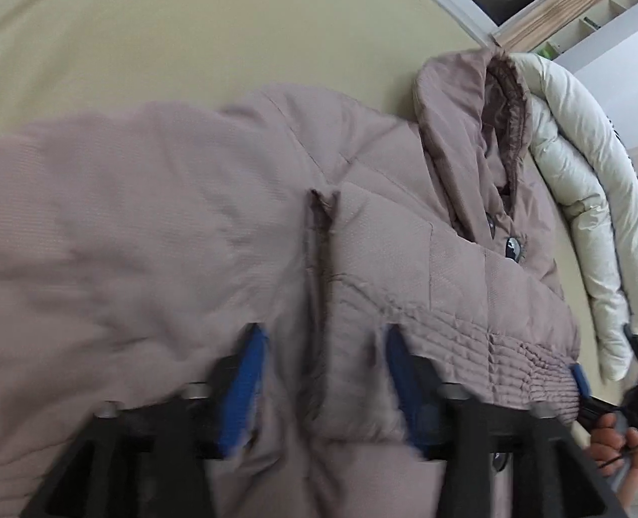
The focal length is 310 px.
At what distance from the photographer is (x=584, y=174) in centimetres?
55.4

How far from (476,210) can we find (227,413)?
248mm

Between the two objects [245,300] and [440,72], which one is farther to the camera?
[440,72]

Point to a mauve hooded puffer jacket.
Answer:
(143,242)

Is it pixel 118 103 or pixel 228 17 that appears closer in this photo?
pixel 118 103

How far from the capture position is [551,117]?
0.596m

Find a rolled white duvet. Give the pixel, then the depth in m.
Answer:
(579, 181), 0.559 m

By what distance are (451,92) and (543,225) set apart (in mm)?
202

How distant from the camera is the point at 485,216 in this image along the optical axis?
0.814ft

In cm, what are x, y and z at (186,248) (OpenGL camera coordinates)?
(-5.8, 0.4, -12.7)

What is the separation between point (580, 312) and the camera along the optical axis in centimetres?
50.2

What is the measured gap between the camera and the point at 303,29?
0.907 feet

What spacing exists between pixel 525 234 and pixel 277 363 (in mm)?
312

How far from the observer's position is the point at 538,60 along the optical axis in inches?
25.60

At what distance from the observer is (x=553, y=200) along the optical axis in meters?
0.615

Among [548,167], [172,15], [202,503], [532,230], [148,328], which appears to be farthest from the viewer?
[548,167]

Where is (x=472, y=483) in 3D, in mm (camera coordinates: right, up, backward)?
(30, -45, -44)

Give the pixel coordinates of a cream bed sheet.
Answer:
[173, 26]

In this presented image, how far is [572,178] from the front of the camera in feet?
1.869

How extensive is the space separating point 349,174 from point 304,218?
0.058 metres
